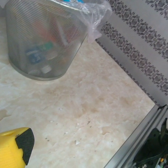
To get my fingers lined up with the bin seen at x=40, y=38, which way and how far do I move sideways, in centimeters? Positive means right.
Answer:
-15.3
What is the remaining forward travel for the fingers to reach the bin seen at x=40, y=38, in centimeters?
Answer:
28.6
